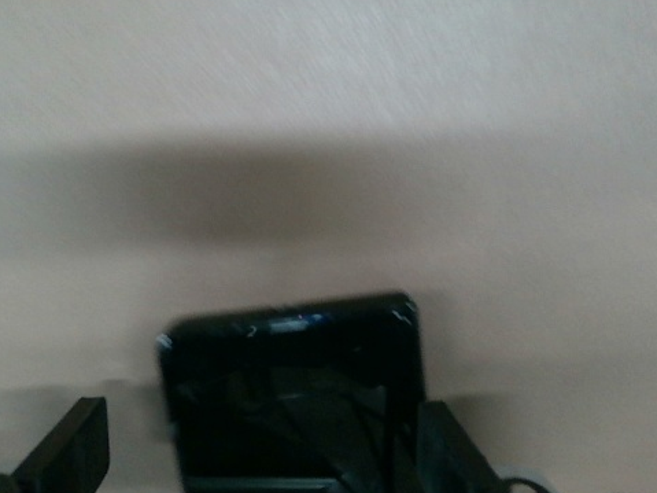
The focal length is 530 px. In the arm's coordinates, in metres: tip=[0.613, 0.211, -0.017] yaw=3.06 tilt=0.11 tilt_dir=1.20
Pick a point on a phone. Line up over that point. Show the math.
Phone: at (294, 397)
Spot straight below the gripper: (264, 411)
Gap right in the picture: about 0.011 m
Gap up in the picture: about 0.016 m
Picture right, in the arm's axes = (cos(yaw), sin(yaw)) = (cos(3.06), sin(3.06)) = (-0.997, 0.082)
Picture up, in the arm's axes = (-sin(yaw), cos(yaw)) = (-0.082, -0.997)
Move = gap right * picture right + gap up * picture up = 0.011 * (-0.997, 0.082) + 0.016 * (-0.082, -0.997) = (-0.012, -0.015) m
New position = tip + move = (0.613, 0.211) + (-0.012, -0.015) = (0.601, 0.196) m
Distance to move = sqrt((-0.012)^2 + (-0.015)^2) = 0.019 m
Lined up before moving (within 0.02 m)? 0.019 < 0.02, so yes
